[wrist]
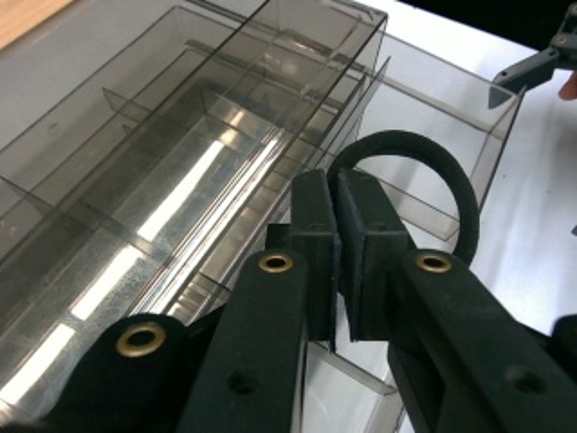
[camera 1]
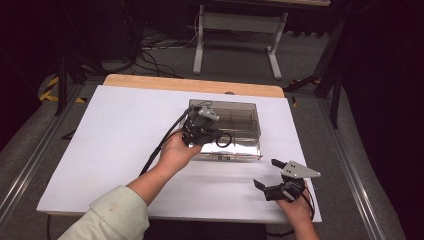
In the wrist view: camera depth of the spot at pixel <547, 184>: 11 inches.
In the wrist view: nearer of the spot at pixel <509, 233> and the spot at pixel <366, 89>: The spot at pixel <366, 89>.
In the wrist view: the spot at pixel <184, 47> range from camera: 10 inches.
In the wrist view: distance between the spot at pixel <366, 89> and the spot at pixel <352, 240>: 6 inches.
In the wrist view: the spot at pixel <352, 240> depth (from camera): 4 inches.
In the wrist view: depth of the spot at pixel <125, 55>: 9 inches.
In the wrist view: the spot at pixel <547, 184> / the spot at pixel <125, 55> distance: 11 inches.
